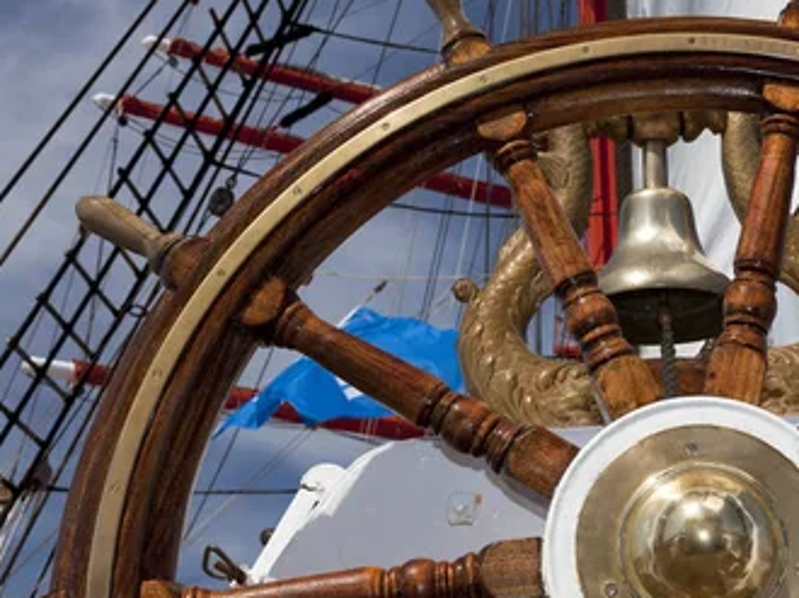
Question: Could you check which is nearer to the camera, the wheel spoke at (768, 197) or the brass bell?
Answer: the wheel spoke

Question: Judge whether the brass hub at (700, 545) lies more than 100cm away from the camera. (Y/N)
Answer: Y

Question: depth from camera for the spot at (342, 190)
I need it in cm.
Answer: about 296cm

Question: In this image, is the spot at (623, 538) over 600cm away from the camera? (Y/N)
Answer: N

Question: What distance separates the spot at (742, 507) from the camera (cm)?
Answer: about 272cm

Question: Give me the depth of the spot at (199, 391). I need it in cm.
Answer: about 285cm

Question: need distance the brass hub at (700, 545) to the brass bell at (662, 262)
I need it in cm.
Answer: about 101cm

